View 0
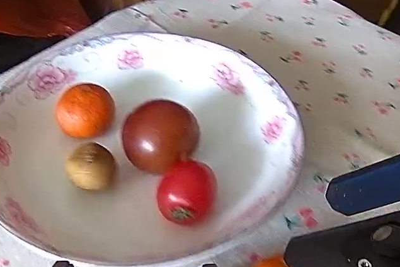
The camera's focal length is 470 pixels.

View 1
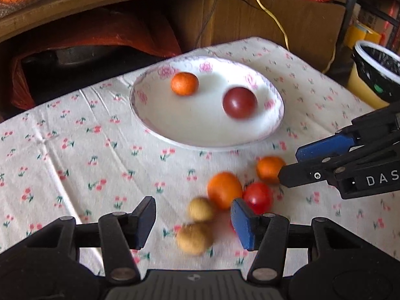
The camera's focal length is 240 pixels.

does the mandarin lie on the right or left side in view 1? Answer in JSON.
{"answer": "right"}
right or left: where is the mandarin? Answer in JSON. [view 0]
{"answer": "left"}
